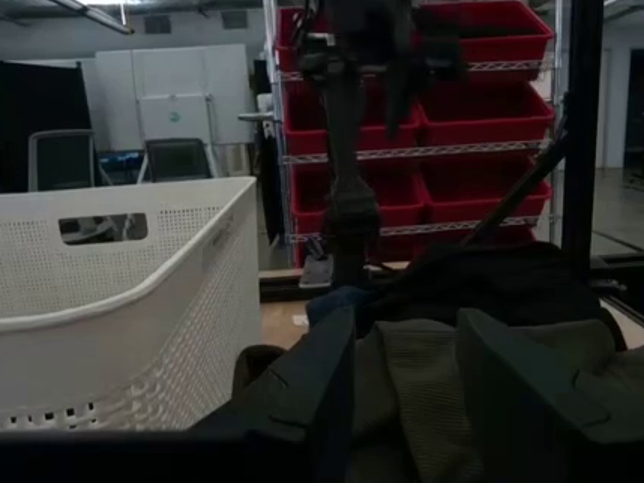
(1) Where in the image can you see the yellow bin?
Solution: This photo doesn't show any yellow bin.
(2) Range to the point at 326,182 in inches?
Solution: 82.4 in
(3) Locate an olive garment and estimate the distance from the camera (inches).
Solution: 407,365, 10.5 in
